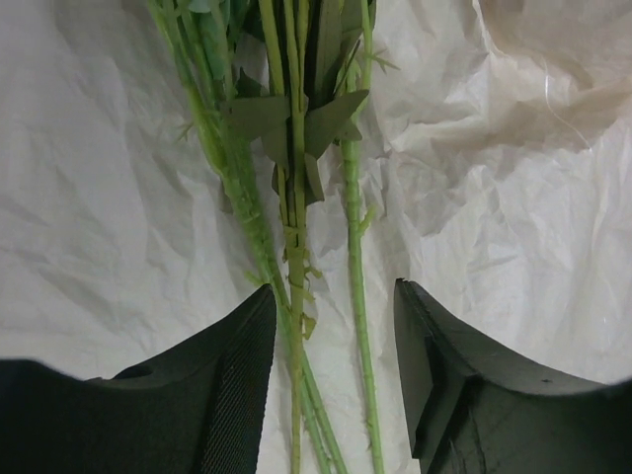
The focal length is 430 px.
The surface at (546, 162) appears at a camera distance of 7.7 inches.
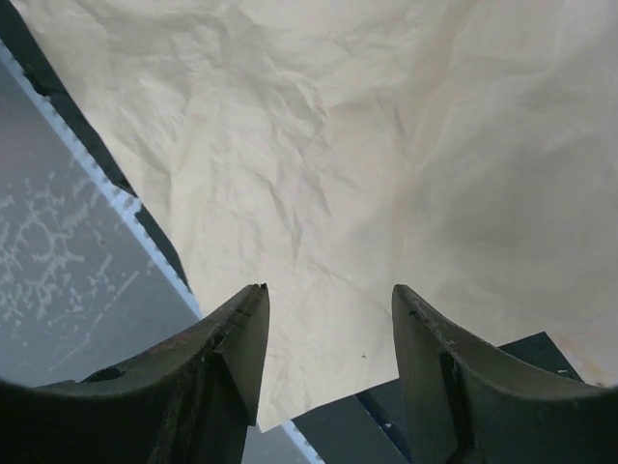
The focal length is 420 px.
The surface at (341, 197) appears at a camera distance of 7.6 inches.
